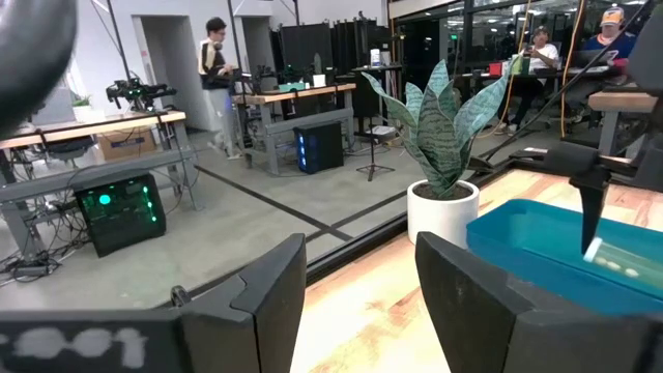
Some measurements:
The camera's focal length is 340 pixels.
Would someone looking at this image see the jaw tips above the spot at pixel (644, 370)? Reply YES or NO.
YES.
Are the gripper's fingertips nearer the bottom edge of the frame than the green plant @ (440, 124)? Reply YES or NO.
YES.
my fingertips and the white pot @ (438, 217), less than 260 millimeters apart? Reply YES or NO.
NO
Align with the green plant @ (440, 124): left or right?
For the green plant @ (440, 124), it's right.
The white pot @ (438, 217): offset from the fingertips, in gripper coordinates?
You'd move 12.5 centimeters to the right, 12.6 centimeters down and 30.1 centimeters forward.
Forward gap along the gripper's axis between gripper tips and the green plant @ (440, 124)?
Around 28.3 centimeters to go.
